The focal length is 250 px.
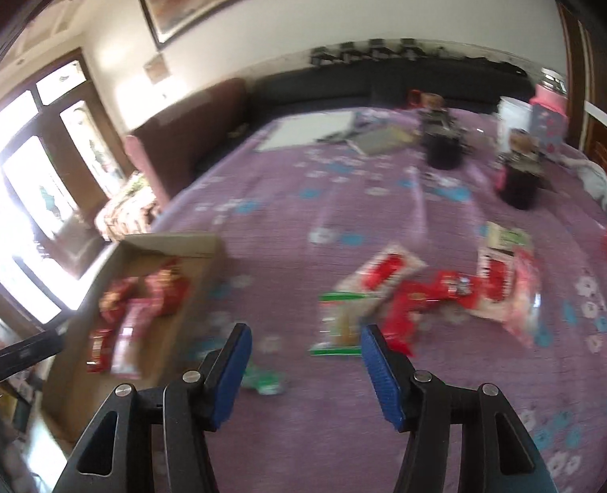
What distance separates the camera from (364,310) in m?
0.177

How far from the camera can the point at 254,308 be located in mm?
215

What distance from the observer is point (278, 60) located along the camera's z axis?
1.349 m

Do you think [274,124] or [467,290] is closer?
[467,290]

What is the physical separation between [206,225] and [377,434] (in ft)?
1.044

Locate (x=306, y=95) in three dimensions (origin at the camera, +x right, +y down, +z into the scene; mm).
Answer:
(16, -900, 1265)

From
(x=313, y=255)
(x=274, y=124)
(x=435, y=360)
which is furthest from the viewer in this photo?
(x=274, y=124)

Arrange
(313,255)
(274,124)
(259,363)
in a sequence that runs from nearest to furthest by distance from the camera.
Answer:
(259,363) < (313,255) < (274,124)

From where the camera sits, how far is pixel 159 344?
0.665ft

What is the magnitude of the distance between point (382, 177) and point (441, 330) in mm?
220

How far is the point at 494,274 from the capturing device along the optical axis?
16.0 cm

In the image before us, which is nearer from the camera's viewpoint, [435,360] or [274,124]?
[435,360]

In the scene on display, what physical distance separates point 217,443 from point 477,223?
30.9 cm

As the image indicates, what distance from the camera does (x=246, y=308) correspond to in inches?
8.54

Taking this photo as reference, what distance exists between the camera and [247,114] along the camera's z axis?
58.98 inches

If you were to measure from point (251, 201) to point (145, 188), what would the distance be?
77.13 inches

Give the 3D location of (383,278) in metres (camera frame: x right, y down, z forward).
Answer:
(0.066, 0.026, 0.194)

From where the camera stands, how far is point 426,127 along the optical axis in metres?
0.298

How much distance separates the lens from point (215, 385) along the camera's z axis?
0.067 meters

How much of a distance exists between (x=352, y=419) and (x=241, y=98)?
1860 millimetres

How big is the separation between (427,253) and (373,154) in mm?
223

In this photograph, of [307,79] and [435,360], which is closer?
[435,360]

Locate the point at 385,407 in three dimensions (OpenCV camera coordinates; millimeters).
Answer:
(29, 55, 69)
